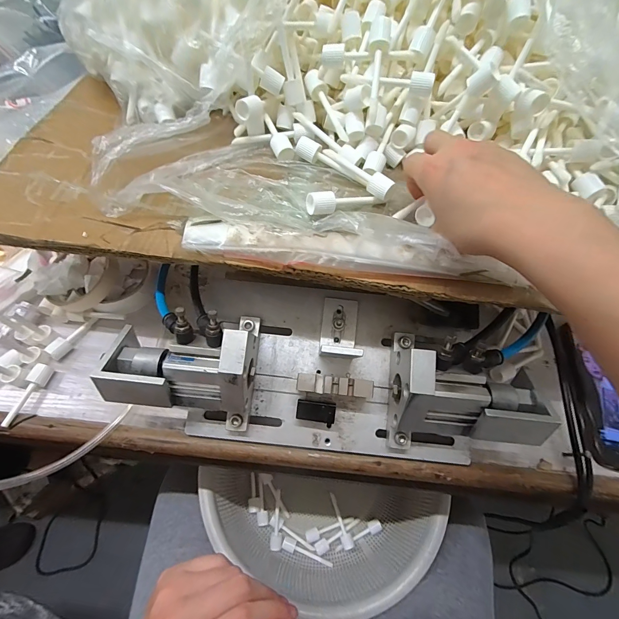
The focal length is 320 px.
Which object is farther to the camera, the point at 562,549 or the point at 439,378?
the point at 562,549

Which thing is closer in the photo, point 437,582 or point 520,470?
point 520,470

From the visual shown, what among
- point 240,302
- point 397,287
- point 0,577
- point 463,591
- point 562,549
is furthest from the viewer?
point 562,549

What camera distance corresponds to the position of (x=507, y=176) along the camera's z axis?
196 millimetres

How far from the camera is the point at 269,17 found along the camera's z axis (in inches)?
10.94

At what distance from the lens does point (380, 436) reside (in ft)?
1.039

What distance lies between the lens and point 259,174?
307mm

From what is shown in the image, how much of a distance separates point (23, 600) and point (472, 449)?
0.740 m

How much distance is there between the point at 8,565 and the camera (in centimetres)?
82.0

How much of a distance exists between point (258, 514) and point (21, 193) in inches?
20.76

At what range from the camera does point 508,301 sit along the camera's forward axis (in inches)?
9.99

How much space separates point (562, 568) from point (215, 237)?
1.299 metres

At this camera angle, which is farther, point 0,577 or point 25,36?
point 0,577

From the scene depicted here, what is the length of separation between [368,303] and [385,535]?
1.339 ft

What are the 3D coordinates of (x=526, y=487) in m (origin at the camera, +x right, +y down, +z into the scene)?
(0.212, 0.173, 0.313)

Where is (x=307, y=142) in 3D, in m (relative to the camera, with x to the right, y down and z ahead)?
(-0.001, -0.158, 0.306)

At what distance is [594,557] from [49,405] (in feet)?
4.368

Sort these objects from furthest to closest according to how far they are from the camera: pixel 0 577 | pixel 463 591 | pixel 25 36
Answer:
pixel 0 577 → pixel 25 36 → pixel 463 591

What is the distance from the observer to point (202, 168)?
0.309 meters

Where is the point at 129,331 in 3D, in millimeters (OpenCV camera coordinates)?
(-170, 20, 304)

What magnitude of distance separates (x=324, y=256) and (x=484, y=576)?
50.7 cm

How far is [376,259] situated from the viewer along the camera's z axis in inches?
9.85

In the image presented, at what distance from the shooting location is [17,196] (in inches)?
11.40
